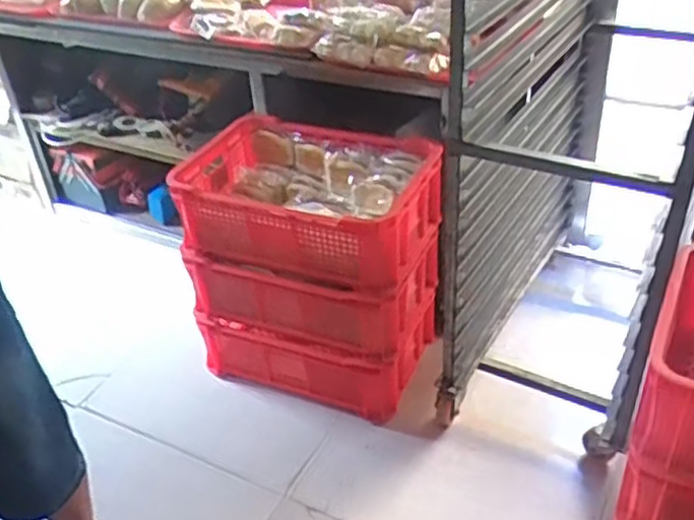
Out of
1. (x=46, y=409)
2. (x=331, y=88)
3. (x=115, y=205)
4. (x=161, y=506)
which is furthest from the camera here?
(x=115, y=205)

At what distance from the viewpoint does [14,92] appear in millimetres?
1996

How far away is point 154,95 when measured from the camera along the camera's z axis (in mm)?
1912

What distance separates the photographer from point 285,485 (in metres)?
1.47

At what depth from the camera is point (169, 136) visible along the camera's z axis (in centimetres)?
184.5

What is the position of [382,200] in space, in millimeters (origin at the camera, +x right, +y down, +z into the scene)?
(72, -121, 1468)

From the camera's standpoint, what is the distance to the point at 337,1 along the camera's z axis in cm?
147.7

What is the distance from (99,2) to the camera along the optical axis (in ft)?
5.29

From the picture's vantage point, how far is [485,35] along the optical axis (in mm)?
1289

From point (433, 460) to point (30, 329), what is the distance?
1.62 metres

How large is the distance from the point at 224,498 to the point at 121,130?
1029 mm

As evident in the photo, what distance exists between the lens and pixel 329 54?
1385 millimetres

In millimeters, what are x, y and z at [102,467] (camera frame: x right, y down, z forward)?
(-507, 430, 1494)

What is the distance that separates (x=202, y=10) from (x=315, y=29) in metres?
0.27

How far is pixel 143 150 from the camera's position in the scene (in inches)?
74.32

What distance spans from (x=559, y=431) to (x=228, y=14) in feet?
3.68

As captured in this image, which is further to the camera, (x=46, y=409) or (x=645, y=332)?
(x=645, y=332)

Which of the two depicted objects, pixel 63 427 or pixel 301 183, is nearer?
pixel 63 427

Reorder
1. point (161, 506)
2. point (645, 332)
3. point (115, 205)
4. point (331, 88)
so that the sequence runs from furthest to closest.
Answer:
point (115, 205), point (331, 88), point (161, 506), point (645, 332)

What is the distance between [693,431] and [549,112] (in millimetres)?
859

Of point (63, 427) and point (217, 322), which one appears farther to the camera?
point (217, 322)

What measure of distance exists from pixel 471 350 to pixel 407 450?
9.88 inches

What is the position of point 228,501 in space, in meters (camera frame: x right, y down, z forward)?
(-0.239, 0.485, 1.452)
